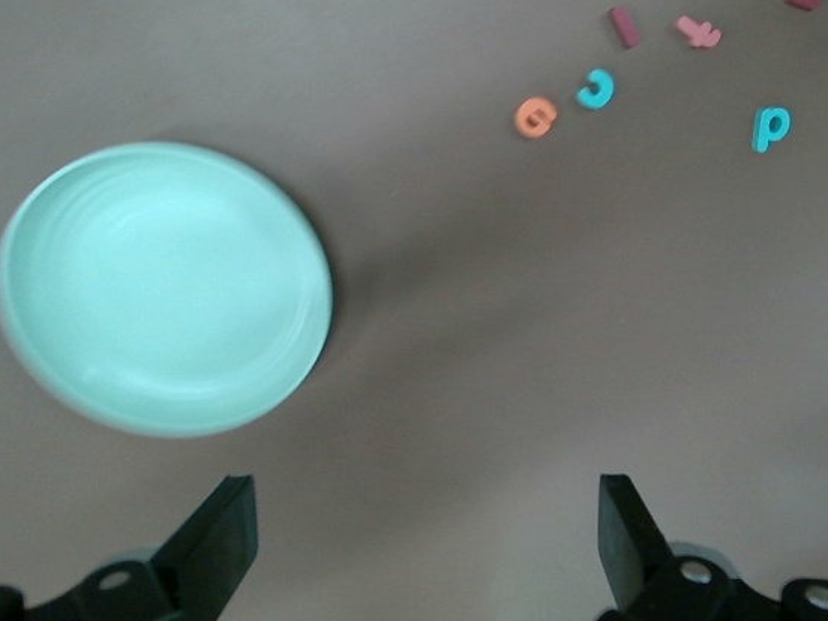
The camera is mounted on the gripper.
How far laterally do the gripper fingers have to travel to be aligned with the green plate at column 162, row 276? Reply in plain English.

Seen from the wrist camera, the green plate at column 162, row 276 is offset from the fingertips by 0.191 m to the left.

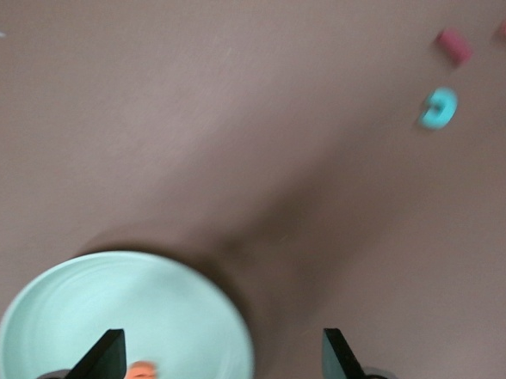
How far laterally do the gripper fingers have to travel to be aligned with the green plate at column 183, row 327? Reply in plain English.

Seen from the wrist camera, the green plate at column 183, row 327 is offset from the fingertips by 0.041 m to the left.

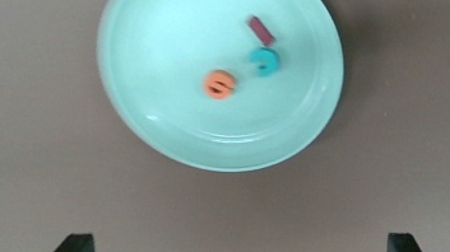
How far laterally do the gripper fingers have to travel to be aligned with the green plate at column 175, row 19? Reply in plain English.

Seen from the wrist camera, the green plate at column 175, row 19 is offset from the fingertips by 0.071 m to the left.

